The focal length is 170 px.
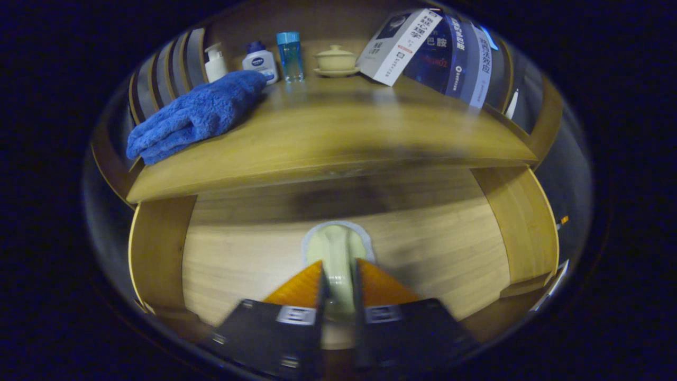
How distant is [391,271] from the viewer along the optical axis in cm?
15.9

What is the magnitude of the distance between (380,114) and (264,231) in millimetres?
192

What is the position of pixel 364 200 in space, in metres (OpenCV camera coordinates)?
(0.027, 0.005, 0.215)

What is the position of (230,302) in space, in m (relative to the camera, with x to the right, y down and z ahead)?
(-0.126, 0.136, 0.129)

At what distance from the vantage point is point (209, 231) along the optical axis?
18.4 cm

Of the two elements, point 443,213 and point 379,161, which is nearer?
point 379,161

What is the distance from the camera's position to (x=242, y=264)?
160mm

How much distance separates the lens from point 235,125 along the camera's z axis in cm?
14.6

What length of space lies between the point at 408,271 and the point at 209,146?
24.8 centimetres

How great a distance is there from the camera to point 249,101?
0.14 m

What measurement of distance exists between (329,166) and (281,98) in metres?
0.17

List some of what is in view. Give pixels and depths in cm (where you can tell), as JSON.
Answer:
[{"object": "cream lidded bowl", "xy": [335, 59]}, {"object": "countertop", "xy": [338, 143], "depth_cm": 11.4}, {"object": "clear blue bottle", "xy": [290, 55]}, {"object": "folded blue towel", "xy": [195, 114]}, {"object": "pale cream handle", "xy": [337, 248]}, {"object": "white pump bottle", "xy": [215, 62]}]

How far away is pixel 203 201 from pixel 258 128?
0.19 metres

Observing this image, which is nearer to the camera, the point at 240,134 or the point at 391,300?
the point at 391,300

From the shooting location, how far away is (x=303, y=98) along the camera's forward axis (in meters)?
0.17

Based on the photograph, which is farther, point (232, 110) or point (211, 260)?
point (211, 260)

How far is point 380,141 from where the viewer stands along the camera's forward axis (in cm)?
11.5

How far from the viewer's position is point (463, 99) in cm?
18.8
